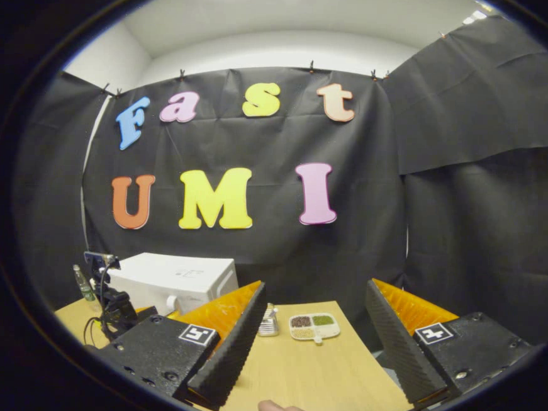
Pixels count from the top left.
Is the spot at pixel column 419, row 190 or the spot at pixel column 461, row 122 the nearer one? Return JSON.
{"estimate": "spot at pixel column 461, row 122"}
Is the microwave nearer than 0.29 m to the camera or not? Return JSON.
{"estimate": false}
